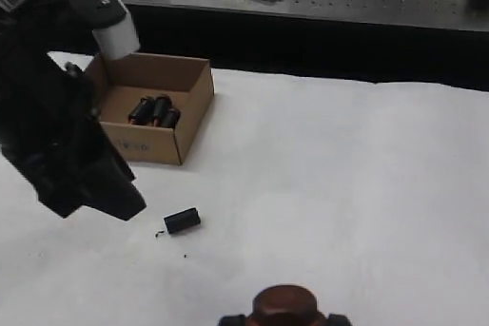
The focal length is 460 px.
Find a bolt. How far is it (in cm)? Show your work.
Position in the image: (285, 318)
Endpoints: (246, 317), (325, 317)
Size in the image = 325 - 246 = 79 px
Actual size ≈ 1.8 cm
Distance = focal length · actual size / size in the image = 460 · 1.8 / 79 = 10.5 cm
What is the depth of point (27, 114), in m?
0.28
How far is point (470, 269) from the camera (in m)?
0.45
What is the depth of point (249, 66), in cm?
71.9
